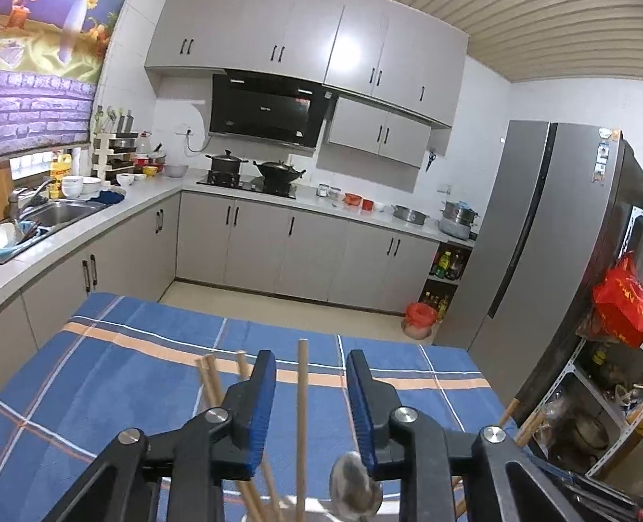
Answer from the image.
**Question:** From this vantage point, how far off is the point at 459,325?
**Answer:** ~1.801 m.

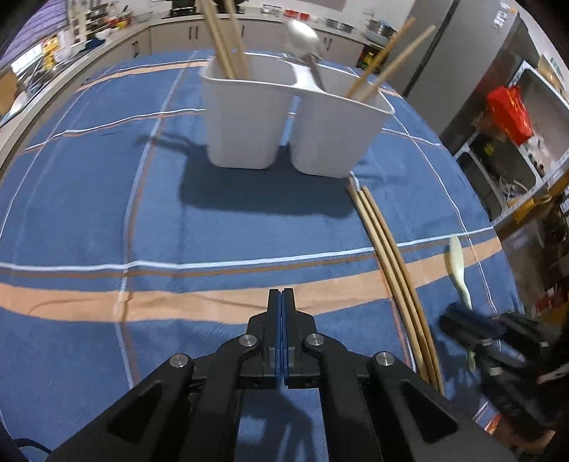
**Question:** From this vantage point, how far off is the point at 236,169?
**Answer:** ~0.201 m.

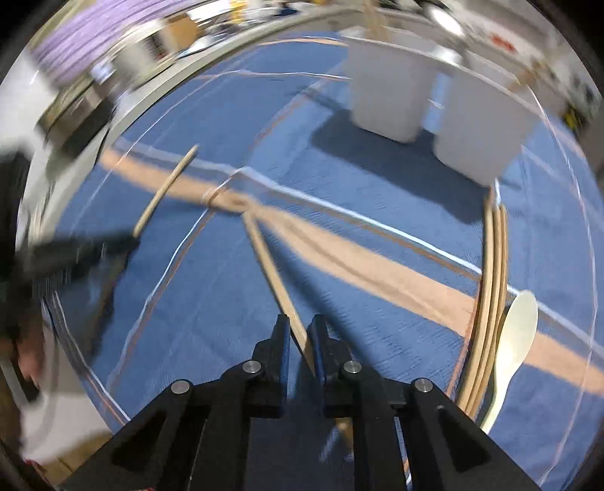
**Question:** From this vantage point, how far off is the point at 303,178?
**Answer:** ~0.166 m.

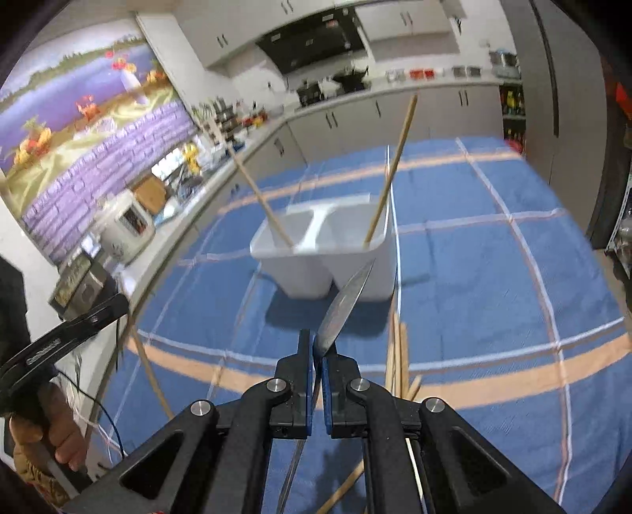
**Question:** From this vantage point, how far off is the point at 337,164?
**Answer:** ~0.556 m.

